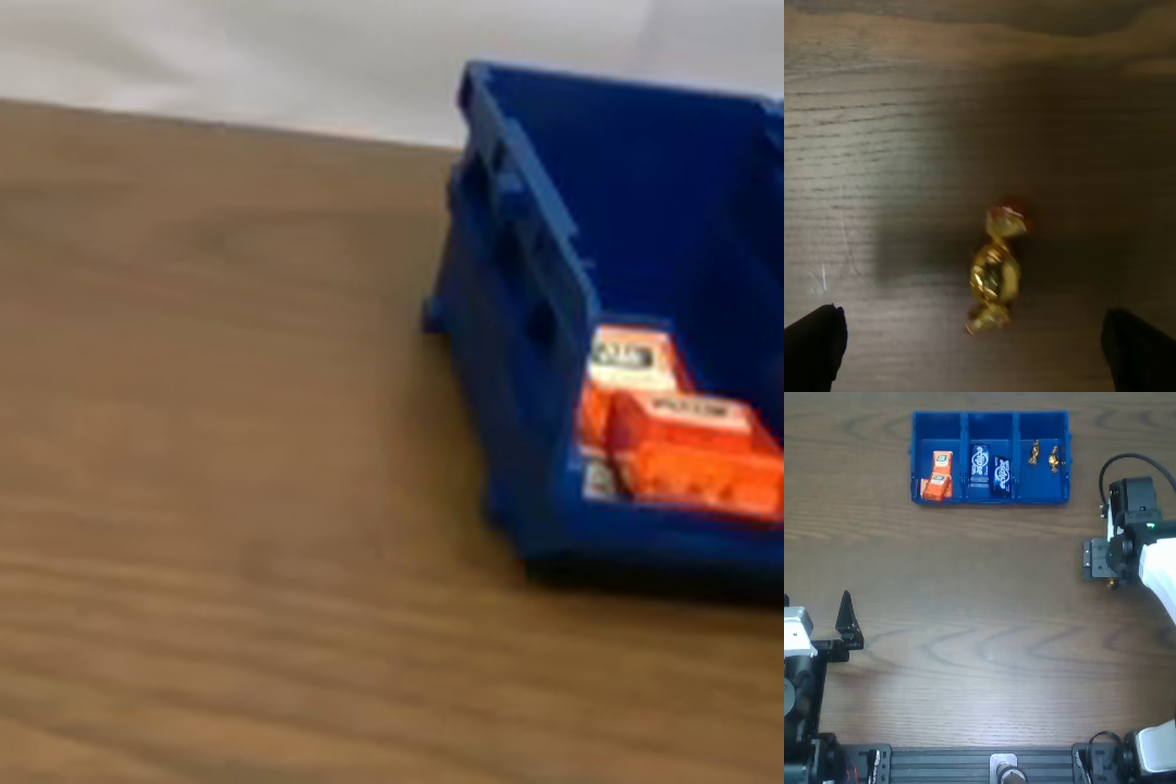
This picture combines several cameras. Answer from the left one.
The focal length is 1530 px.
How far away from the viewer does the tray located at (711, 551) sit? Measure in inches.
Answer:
Maybe 15.6 inches.
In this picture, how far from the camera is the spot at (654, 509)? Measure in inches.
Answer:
I'd say 15.3 inches.
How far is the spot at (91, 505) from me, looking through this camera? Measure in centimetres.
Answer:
Close to 39.2 centimetres.
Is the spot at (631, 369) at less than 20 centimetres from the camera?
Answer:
Nope
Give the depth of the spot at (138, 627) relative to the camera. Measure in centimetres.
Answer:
Estimated at 35.8 centimetres.
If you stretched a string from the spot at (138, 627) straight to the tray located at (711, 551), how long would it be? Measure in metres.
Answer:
Close to 0.140 metres.
